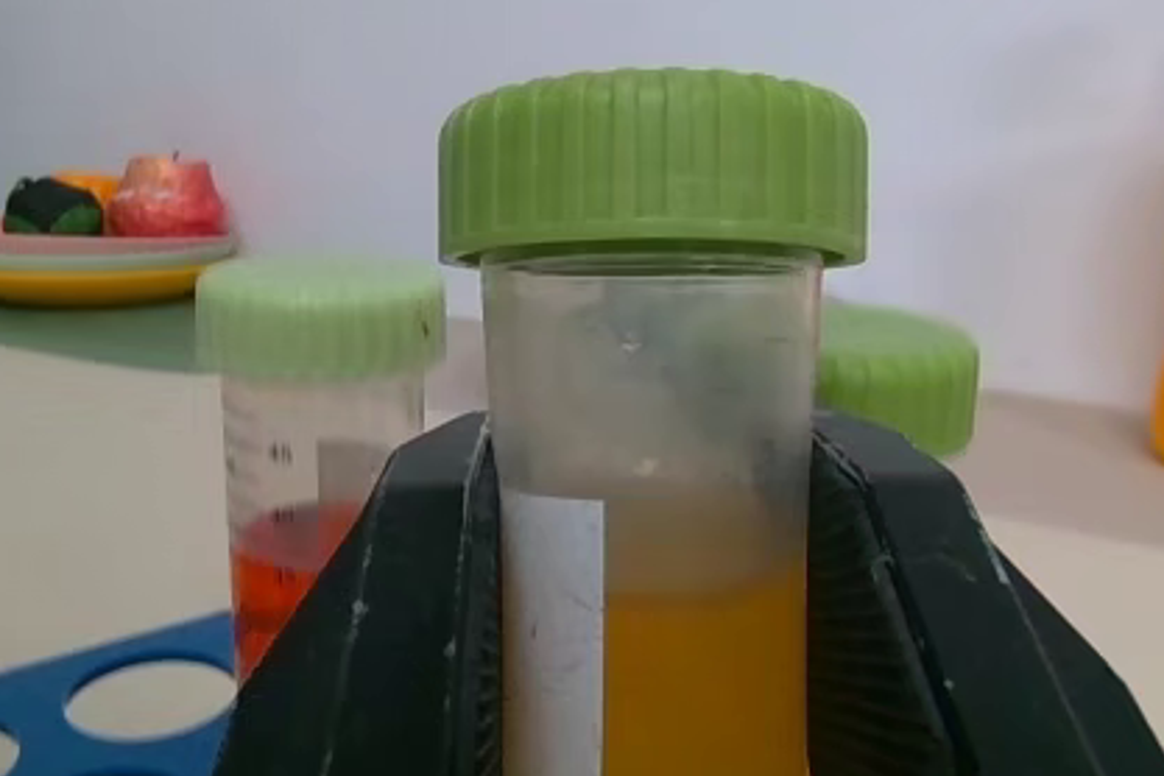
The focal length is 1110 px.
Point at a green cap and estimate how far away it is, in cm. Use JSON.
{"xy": [587, 157], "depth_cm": 7.5}
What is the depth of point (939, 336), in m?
0.125
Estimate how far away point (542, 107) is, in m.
0.076
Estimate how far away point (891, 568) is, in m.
0.071
